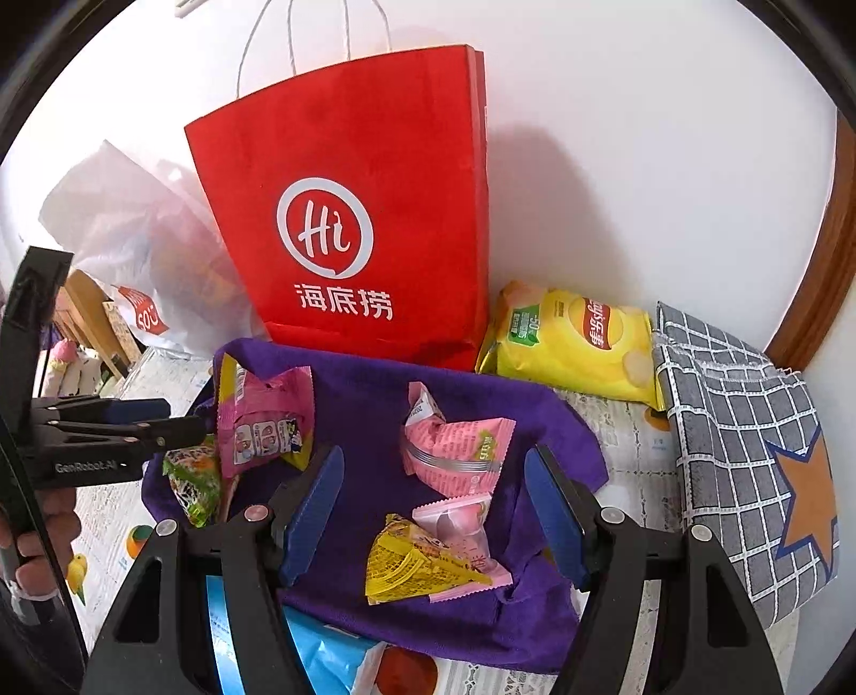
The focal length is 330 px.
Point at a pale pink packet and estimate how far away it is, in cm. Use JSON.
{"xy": [459, 459], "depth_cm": 20.1}
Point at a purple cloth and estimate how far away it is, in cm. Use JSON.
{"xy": [521, 626], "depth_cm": 14.0}
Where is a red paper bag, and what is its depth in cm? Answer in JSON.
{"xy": [346, 179], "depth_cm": 17.8}
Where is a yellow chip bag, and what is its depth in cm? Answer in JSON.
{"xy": [551, 336], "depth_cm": 27.7}
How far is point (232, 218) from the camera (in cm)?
21.7
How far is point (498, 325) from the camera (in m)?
0.292
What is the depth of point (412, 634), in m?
0.142
